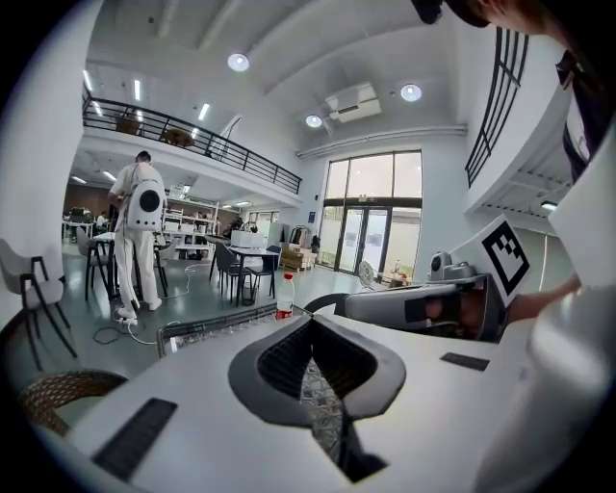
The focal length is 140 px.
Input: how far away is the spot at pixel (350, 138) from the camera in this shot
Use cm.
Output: 407.0 cm from the camera.
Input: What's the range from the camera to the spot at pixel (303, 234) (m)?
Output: Maybe 4.966 m.
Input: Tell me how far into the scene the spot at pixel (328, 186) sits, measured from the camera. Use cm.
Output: Close to 531.2 cm.
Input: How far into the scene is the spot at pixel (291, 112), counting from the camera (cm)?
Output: I'd estimate 411.7 cm.
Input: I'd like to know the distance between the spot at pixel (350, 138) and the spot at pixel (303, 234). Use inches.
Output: I'd say 143.0 in.
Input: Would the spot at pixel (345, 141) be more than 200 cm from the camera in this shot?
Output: yes
